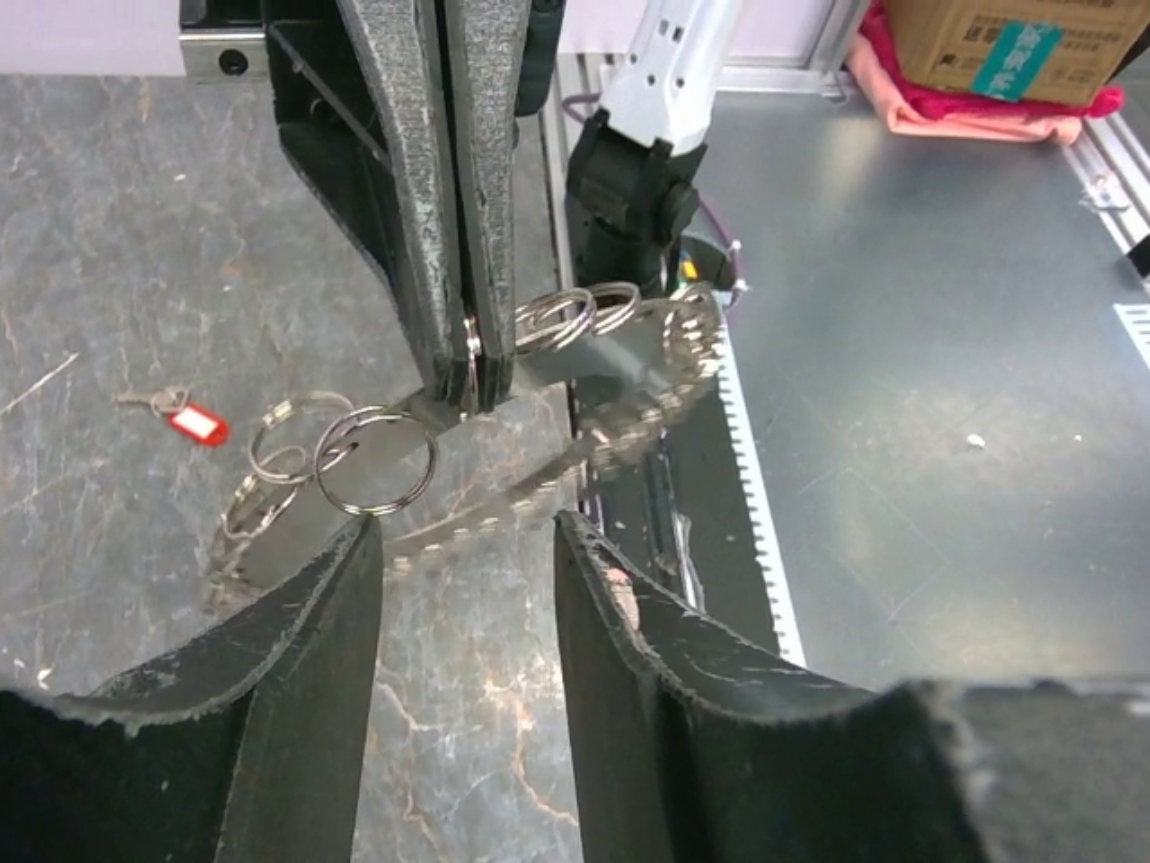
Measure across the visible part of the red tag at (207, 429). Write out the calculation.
True size ≈ 4.3 cm
Edges: (175, 413), (227, 439)
Apparent size = √((227 − 175)² + (439 − 413)²) = 58 px
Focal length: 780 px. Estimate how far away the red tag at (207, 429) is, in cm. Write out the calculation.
Depth = focal length × true size / apparent size = 780 × 4.3 / 58 = 57.8 cm
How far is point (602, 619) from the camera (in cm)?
9.3
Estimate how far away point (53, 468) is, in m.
0.530
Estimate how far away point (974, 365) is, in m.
0.605
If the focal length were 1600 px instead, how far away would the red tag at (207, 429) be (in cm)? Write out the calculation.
Depth = focal length × true size / apparent size = 1600 × 4.3 / 58 = 118.6 cm
